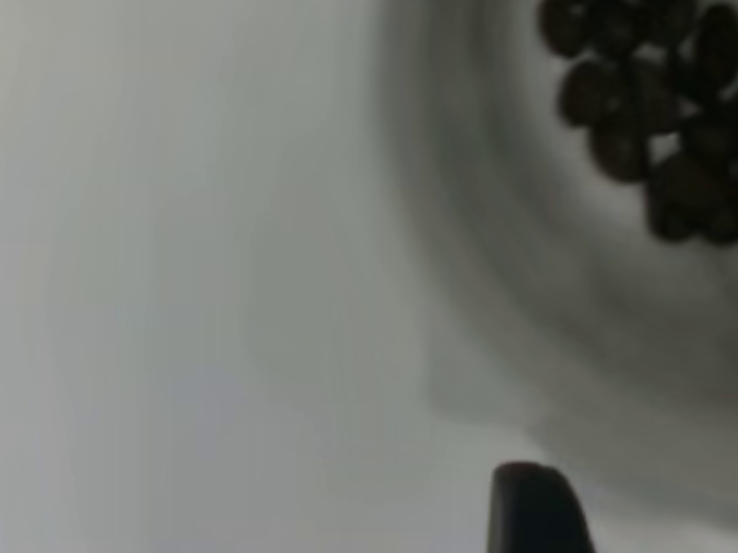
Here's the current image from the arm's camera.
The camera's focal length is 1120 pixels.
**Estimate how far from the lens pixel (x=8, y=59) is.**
Seen from the camera, pixel (x=8, y=59) lies at a depth of 225 mm.

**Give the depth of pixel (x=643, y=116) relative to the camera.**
From the lens, pixel (x=643, y=116) is about 173 mm away.

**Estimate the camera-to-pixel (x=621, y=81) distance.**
From the lens, pixel (x=621, y=81) is about 173 mm away.

